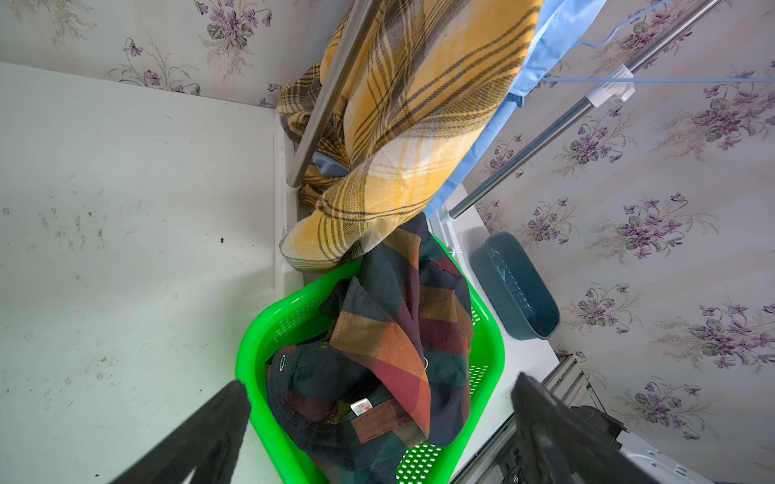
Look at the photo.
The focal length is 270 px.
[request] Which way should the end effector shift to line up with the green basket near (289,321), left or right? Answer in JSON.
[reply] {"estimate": "left"}
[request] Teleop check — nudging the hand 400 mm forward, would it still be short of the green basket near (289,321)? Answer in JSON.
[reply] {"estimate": false}
